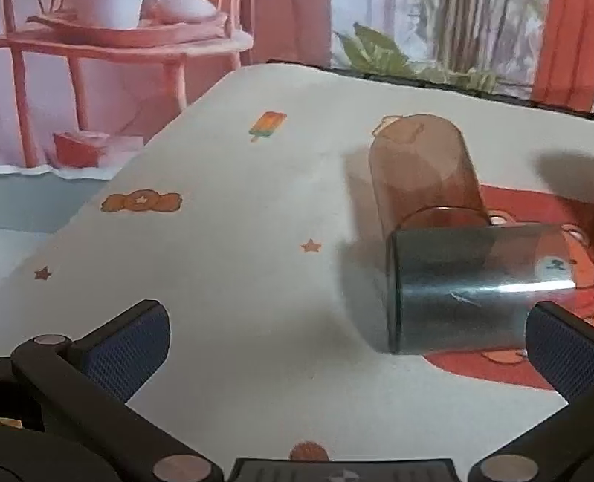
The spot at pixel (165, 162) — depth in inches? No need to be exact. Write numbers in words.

seventeen inches

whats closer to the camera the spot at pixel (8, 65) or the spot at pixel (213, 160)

the spot at pixel (213, 160)

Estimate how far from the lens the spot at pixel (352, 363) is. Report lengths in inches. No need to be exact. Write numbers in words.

twelve inches

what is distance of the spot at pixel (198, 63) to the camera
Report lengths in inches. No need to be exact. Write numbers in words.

thirty inches

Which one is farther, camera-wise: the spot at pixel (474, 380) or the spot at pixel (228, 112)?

the spot at pixel (228, 112)

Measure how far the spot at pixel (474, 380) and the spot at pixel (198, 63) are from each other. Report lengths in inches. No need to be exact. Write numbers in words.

twenty-five inches

